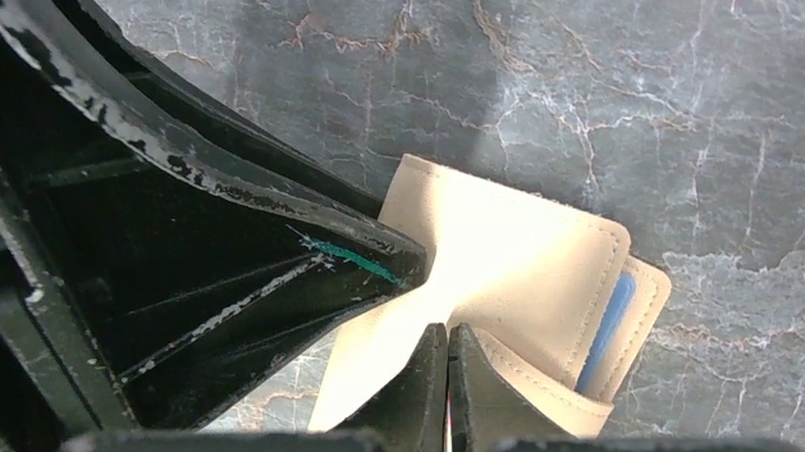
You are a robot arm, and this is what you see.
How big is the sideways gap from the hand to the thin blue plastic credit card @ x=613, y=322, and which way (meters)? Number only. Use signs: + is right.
0.046
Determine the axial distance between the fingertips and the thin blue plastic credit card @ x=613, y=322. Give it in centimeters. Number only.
0.5
